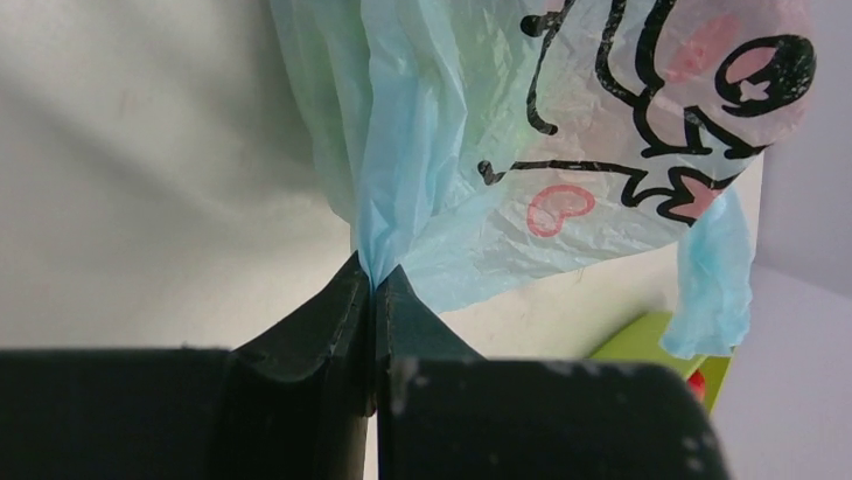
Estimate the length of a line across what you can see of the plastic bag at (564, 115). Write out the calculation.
Actual size: about 14.1 cm
Opposite edges: (302, 115), (802, 115)
Size in pixels = 802 - 302 = 500 px
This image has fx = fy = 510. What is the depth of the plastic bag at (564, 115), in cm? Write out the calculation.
Depth = focal length * actual size / size in pixels = 510 * 14.1 / 500 = 14.4 cm
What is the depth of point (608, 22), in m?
0.124
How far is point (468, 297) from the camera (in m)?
0.185
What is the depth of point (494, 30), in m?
0.125
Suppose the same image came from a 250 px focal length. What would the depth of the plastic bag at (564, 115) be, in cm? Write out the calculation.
Depth = focal length * actual size / size in pixels = 250 * 14.1 / 500 = 7.0 cm
